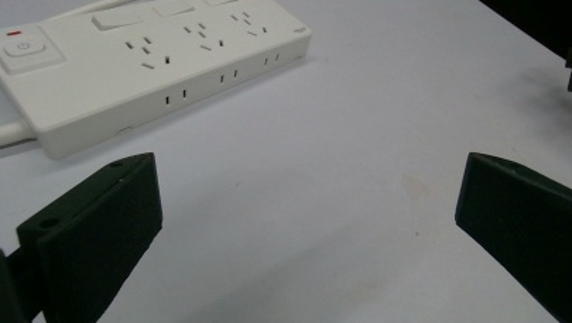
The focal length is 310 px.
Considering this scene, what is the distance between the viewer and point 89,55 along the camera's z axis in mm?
188

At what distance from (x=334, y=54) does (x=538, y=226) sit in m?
0.259

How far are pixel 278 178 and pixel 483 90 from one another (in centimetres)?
27.5

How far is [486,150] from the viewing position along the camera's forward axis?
0.272 meters

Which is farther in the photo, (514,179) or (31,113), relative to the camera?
(31,113)

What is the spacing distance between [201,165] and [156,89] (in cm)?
5.4

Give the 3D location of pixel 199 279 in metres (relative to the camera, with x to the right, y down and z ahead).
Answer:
(-0.043, 0.059, 0.153)

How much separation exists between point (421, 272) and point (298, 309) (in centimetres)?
8.2

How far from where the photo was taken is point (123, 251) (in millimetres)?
74

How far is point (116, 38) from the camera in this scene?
0.201 meters

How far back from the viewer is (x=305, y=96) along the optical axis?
25.3 cm

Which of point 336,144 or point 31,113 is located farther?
point 336,144

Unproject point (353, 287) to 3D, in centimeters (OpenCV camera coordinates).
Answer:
(3.8, 7.0, 17.0)

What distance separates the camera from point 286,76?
10.26 inches

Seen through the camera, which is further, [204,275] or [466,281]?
[466,281]

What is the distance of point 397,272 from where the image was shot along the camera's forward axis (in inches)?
7.16

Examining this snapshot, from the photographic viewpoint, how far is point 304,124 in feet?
0.765

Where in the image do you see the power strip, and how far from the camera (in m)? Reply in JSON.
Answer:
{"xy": [140, 58], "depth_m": 0.197}
